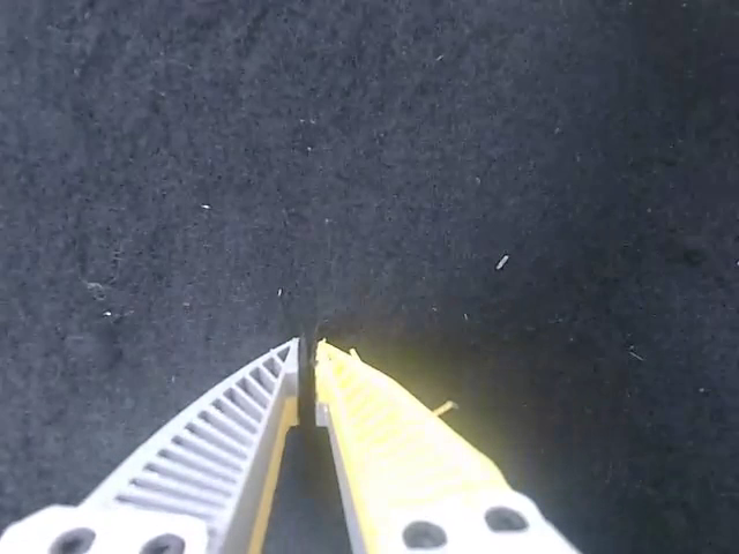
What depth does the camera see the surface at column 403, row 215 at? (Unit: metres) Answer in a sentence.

Relative to the camera, the surface at column 403, row 215 sits at a depth of 0.132 metres.

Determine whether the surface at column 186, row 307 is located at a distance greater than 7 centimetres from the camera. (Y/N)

Y.

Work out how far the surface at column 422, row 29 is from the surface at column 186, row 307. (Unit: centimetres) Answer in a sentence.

In the real scene, the surface at column 422, row 29 and the surface at column 186, row 307 are separated by 9.2 centimetres, point to point.

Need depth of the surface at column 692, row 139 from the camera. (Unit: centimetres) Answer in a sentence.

The range from the camera to the surface at column 692, row 139 is 13.3 centimetres.

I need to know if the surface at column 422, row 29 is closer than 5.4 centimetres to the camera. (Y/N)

N.

